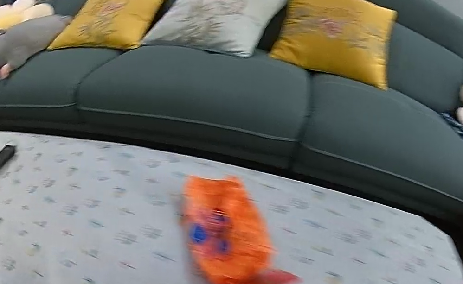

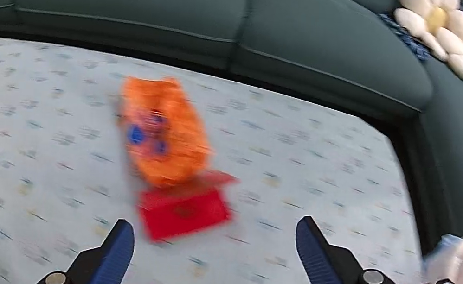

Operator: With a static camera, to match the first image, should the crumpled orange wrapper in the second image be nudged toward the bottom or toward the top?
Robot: toward the bottom
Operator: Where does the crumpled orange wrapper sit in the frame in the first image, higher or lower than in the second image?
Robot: lower
